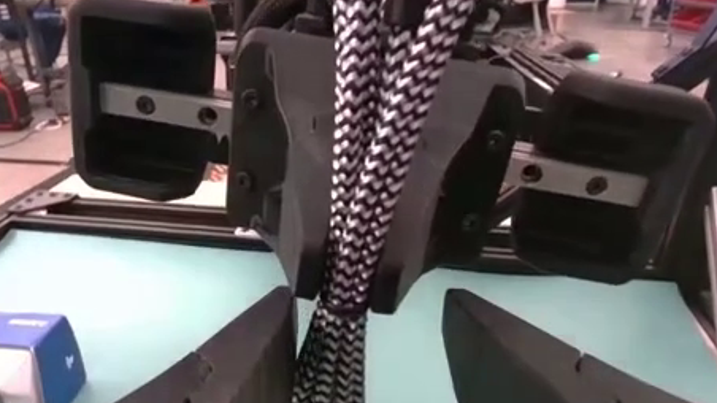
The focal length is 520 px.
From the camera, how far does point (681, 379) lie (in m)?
0.40

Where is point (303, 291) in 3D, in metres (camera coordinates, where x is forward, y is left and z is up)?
(0.102, 0.011, -0.018)

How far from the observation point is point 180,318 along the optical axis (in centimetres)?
47.7

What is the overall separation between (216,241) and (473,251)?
18.69 inches

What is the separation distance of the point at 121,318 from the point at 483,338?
1.534 feet

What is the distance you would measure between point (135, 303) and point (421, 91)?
48.2cm

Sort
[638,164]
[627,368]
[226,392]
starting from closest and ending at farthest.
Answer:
[226,392] → [638,164] → [627,368]

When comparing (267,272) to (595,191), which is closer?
(595,191)

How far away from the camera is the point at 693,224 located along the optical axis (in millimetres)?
460

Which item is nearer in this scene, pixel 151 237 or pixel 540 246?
pixel 540 246

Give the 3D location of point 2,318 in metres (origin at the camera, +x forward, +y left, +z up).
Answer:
(0.361, 0.265, -0.087)

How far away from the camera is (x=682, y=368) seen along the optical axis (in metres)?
0.41

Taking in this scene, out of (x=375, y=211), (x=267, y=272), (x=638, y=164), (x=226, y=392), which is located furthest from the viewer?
(x=267, y=272)

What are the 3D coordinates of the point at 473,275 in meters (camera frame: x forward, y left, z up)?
(0.549, -0.120, -0.078)

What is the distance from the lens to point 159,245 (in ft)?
1.98

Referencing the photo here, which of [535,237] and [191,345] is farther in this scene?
[191,345]

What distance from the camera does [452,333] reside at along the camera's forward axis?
99 mm

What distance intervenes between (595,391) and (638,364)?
0.41 m

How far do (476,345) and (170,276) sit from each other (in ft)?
1.68

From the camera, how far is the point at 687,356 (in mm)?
423

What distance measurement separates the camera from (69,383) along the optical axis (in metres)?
0.38

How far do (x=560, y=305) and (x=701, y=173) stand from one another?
0.524ft

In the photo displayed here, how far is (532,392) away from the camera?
0.230 feet
